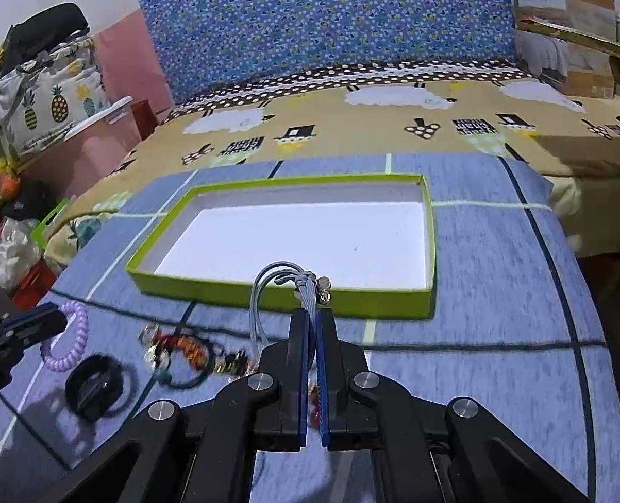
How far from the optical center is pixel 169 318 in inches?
10.17

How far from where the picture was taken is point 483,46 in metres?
1.008

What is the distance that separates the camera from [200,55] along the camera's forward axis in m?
1.215

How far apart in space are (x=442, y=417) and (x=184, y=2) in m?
1.635

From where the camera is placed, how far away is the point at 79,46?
738mm

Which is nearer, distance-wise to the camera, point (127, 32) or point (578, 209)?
point (578, 209)

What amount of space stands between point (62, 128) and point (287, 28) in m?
0.985

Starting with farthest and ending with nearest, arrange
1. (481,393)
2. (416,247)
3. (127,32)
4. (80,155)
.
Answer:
(127,32) > (80,155) > (416,247) > (481,393)

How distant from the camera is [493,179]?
318mm

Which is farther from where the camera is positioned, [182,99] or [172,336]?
[182,99]

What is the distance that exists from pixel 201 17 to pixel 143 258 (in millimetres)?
1358

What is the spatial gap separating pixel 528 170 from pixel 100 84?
4.449 feet

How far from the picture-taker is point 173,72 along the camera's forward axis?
50.19 inches

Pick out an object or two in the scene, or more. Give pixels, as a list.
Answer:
- thin silver bracelet [268,291]
- black band [97,382]

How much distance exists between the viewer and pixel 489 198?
0.295 metres

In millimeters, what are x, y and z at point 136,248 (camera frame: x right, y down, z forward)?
(-218, -1, 357)

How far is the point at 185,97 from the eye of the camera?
4.467 feet

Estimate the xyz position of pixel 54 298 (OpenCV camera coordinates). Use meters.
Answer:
(-0.327, 0.064, 0.307)
